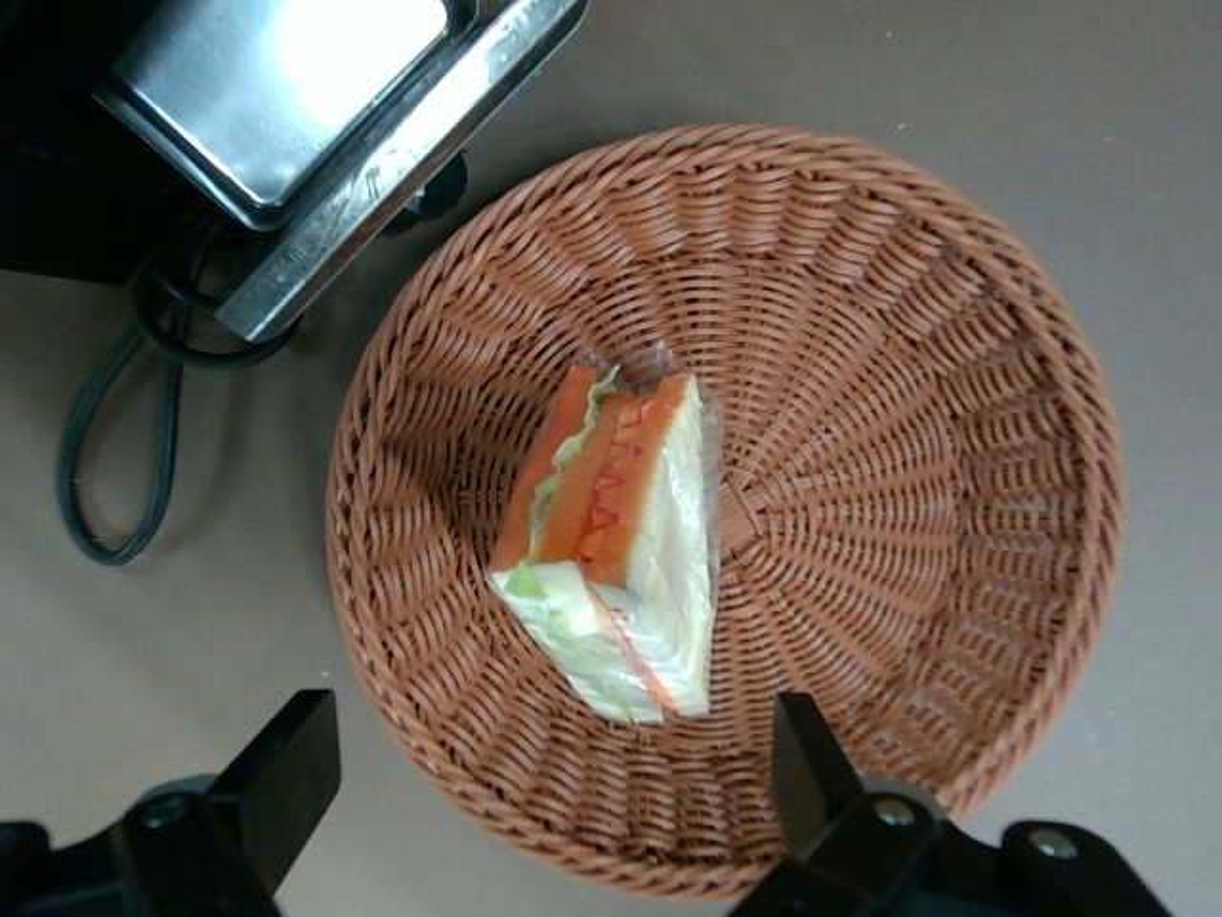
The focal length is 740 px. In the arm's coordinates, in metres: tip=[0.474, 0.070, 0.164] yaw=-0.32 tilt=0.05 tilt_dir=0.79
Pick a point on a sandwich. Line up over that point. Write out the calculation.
Sandwich: pixel (617, 549)
Where the gripper would land: (569, 627)
Offset right in the image ≈ 0.014 m
Offset up in the image ≈ 0.026 m
Image right, in the arm's axes = (cos(yaw), sin(yaw)) = (cos(-0.32), sin(-0.32)) = (0.949, -0.315)
Image up, in the arm's axes = (-sin(yaw), cos(yaw)) = (0.315, 0.949)
Move = offset right × image right + offset up × image up = 0.014 × (0.949, -0.315) + 0.026 × (0.315, 0.949) = (0.021, 0.020) m
Target = tip + move = (0.474, 0.070) + (0.021, 0.020) = (0.495, 0.090) m
Distance to move = √(0.021² + 0.020²) = 0.029 m
Lined up before moving (within 0.02 m)? 0.029 ≥ 0.02, so no
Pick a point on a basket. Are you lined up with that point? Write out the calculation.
Basket: pixel (919, 384)
Where the gripper would land: (569, 627)
Offset right in the image ≈ 0.142 m
Offset up in the image ≈ 0.066 m
Image right, in the arm's axes = (cos(yaw), sin(yaw)) = (cos(-0.32), sin(-0.32)) = (0.949, -0.315)
Image up, in the arm's axes = (-sin(yaw), cos(yaw)) = (0.315, 0.949)
Move = offset right × image right + offset up × image up = 0.142 × (0.949, -0.315) + 0.066 × (0.315, 0.949) = (0.156, 0.018) m
Target = tip + move = (0.474, 0.070) + (0.156, 0.018) = (0.630, 0.088) m
Distance to move = √(0.156² + 0.018²) = 0.157 m
Lined up (within 0.02 m)? 0.157 ≥ 0.02, so no
